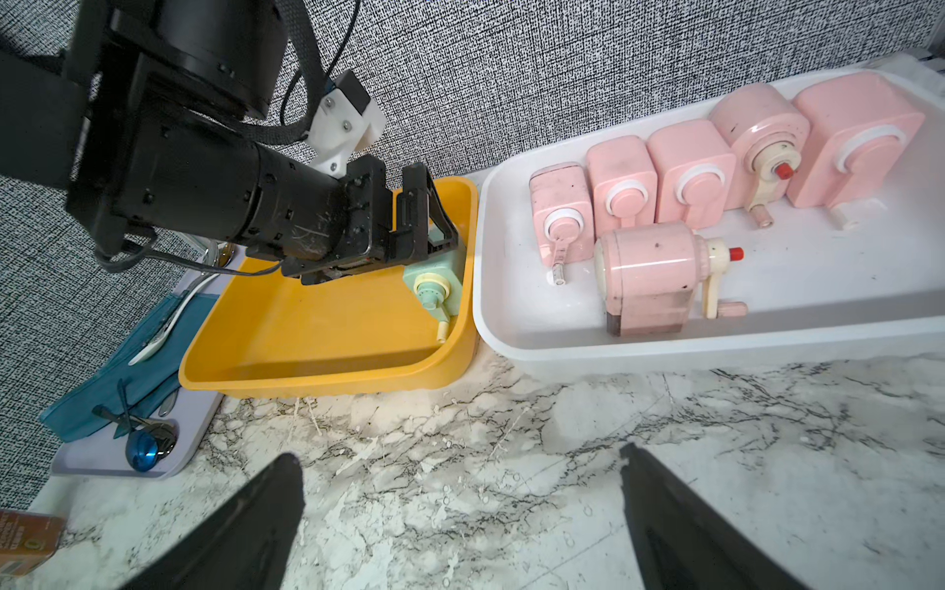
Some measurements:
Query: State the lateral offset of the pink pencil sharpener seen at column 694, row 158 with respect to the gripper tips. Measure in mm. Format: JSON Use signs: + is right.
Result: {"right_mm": 196}
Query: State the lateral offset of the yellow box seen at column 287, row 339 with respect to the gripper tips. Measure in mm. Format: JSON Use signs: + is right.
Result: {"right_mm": -248}
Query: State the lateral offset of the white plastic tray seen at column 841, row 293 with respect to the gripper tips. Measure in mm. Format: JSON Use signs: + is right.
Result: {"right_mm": 294}
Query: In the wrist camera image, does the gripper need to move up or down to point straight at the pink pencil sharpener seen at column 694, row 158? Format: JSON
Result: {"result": "up"}
